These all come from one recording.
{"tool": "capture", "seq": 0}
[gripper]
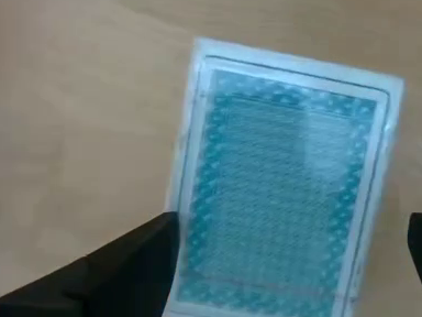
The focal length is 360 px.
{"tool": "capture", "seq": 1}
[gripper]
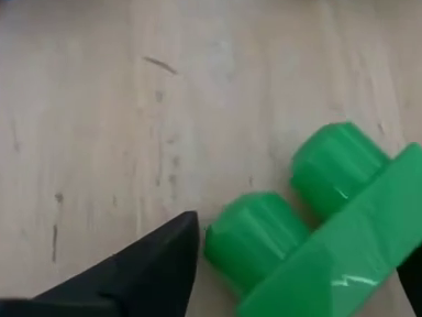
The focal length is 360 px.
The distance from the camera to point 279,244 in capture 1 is 8.5 cm.
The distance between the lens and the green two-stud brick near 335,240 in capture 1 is 7.7 cm.
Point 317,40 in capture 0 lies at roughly 12.3 cm from the camera.
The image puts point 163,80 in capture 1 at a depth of 11.8 cm.
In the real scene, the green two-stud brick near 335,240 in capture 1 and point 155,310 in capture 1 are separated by 4.2 cm, point to point.
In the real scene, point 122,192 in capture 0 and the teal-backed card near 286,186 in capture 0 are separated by 6.0 cm, point to point.
